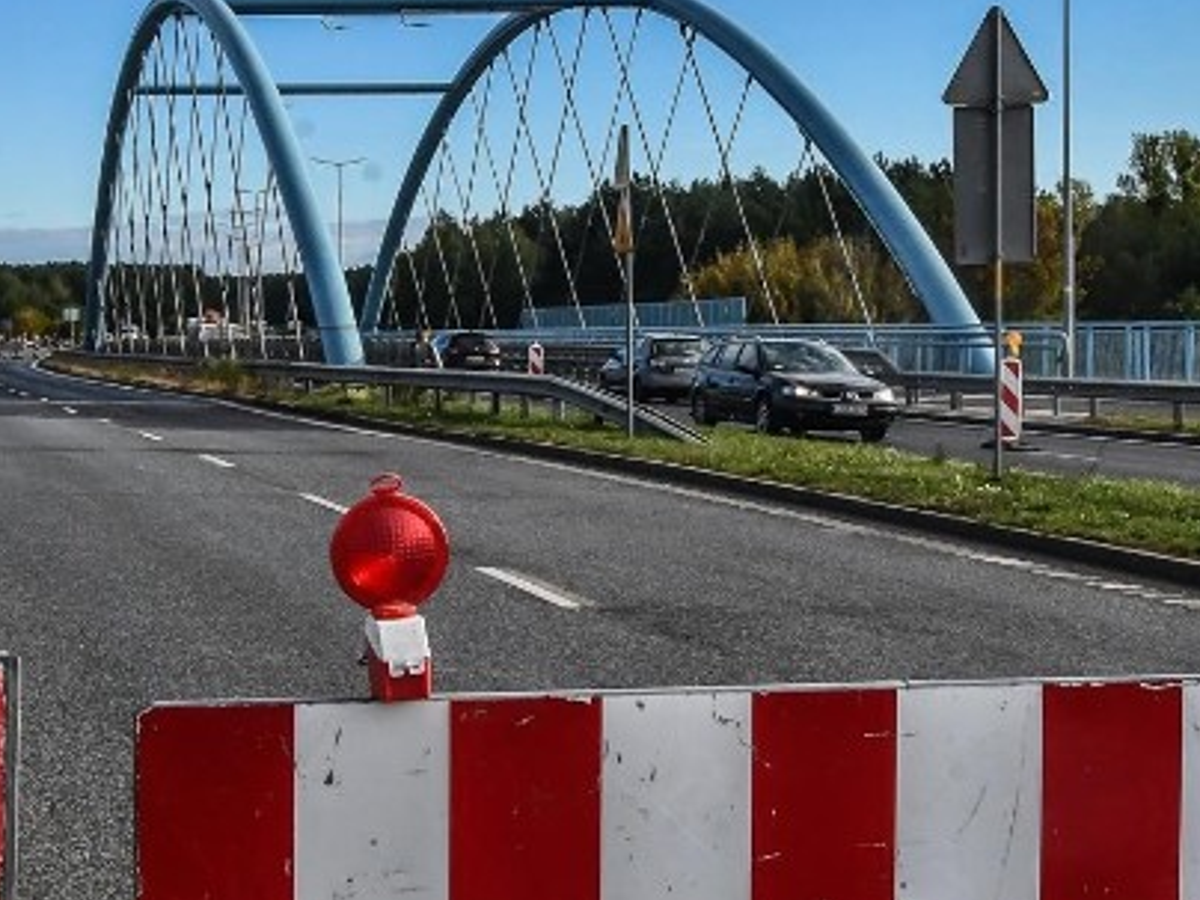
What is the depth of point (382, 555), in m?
3.984
